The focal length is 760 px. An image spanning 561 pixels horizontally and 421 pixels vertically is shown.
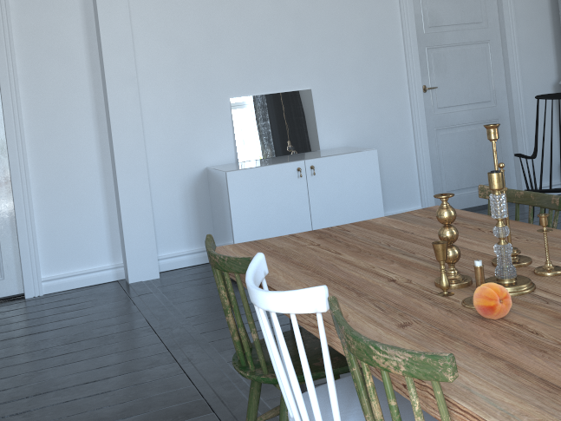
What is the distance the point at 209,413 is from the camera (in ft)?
10.8

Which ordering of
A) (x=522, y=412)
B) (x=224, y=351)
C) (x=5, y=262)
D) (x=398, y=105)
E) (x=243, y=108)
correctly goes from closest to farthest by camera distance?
(x=522, y=412) → (x=224, y=351) → (x=5, y=262) → (x=243, y=108) → (x=398, y=105)

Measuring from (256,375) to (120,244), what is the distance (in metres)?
3.57

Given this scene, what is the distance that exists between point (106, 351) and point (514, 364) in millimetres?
3036

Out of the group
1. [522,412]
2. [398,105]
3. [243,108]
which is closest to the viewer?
[522,412]

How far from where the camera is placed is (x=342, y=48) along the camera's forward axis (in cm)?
622

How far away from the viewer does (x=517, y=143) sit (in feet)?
22.7

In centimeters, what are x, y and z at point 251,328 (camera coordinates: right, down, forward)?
(-9, 35, 235)

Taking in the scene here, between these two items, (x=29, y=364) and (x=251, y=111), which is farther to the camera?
(x=251, y=111)

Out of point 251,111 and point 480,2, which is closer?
point 251,111

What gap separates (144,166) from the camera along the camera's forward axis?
18.3 ft

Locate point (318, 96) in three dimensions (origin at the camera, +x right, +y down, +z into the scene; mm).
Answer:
(313, -927, 6196)

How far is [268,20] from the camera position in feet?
19.6

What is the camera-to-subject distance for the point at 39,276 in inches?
220

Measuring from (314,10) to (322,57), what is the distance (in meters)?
0.39

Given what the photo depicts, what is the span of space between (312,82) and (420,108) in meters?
1.01

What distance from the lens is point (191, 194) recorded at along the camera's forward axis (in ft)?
19.4

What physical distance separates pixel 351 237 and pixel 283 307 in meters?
1.07

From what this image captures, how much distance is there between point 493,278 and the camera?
6.77 feet

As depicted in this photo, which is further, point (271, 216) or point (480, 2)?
point (480, 2)

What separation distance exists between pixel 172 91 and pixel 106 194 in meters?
0.92

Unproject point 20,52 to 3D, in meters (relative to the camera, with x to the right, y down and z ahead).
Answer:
(-1.86, -1.12, 5.36)

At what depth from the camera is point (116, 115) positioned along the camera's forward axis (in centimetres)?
545
